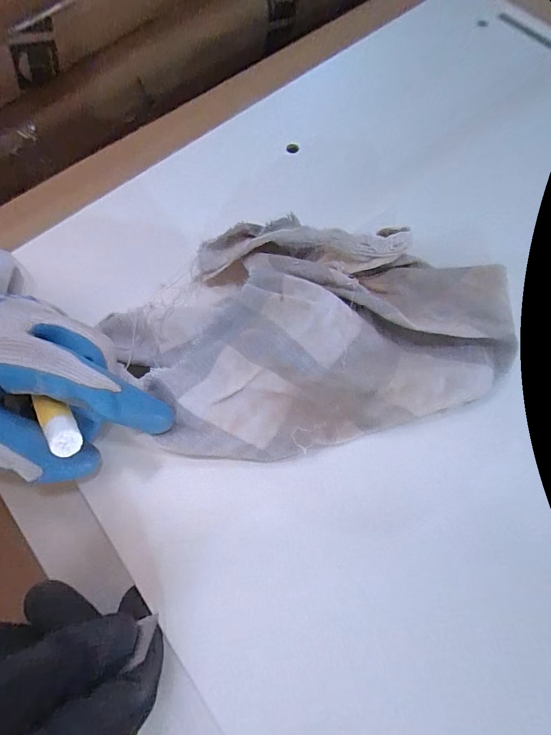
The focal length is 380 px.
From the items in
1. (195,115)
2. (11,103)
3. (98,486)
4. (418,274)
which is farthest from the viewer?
(11,103)

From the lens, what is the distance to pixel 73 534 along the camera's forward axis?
20.9 centimetres

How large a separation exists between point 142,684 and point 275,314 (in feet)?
0.581

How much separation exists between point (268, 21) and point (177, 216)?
37.4 centimetres

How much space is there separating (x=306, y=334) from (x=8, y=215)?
27.9 centimetres

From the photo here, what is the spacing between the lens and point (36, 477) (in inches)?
7.05

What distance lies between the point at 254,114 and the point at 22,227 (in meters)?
0.212

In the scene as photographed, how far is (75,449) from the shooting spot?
0.522 ft

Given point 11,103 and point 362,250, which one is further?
point 11,103

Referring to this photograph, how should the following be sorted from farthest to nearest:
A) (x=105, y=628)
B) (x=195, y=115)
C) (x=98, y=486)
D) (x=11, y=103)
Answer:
1. (x=11, y=103)
2. (x=195, y=115)
3. (x=98, y=486)
4. (x=105, y=628)

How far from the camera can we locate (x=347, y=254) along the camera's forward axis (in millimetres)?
210

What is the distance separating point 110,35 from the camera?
407 mm

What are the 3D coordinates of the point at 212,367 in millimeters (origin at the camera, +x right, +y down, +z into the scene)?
(-34, 0, 205)

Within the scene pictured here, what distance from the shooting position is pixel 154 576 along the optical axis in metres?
0.186

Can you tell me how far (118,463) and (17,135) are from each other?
15.35 inches

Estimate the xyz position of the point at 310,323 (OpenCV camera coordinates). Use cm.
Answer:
(1.8, -2.3, 19.6)

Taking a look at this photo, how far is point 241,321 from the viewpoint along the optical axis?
209mm

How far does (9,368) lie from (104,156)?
25.1 cm

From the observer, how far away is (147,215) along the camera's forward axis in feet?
0.925

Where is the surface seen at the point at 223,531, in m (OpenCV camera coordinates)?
(-0.026, 0.084, 0.193)

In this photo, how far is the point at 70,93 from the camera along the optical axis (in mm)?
402

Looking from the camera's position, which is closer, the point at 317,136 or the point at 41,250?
the point at 41,250

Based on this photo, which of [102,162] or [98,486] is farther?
[102,162]
